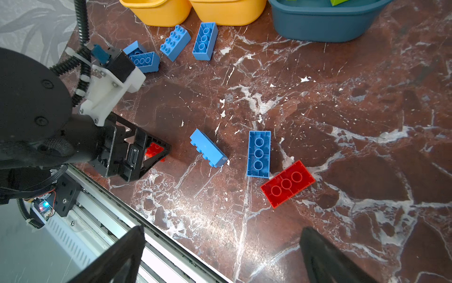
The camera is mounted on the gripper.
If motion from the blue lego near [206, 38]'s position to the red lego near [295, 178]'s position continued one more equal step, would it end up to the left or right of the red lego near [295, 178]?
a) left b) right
b)
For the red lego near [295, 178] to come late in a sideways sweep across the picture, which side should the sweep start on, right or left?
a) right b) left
b)
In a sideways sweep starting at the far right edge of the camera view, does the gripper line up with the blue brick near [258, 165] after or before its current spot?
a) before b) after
a)
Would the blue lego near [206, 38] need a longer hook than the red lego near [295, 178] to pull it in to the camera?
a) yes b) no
a)
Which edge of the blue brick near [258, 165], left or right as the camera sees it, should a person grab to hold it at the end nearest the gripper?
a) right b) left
b)
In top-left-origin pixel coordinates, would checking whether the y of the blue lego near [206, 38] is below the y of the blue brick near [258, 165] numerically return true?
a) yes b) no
a)
